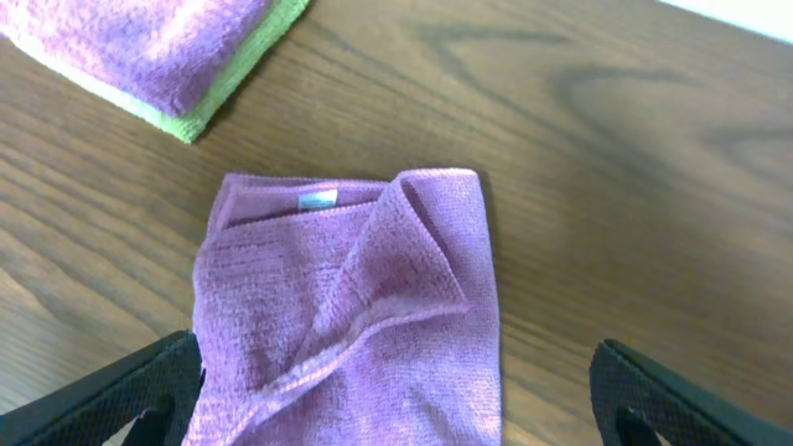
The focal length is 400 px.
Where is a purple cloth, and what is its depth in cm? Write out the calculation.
Pixel: (345, 314)
Endpoints: (195, 306), (497, 306)
Span in pixels = 497 - 195 = 302 px
Physical span ≈ 14.6 cm
Depth = focal length × physical span / span in pixels = 400 × 14.6 / 302 = 19.3 cm
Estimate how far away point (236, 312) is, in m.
0.192
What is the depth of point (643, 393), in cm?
7.3
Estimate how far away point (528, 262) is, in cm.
23.1
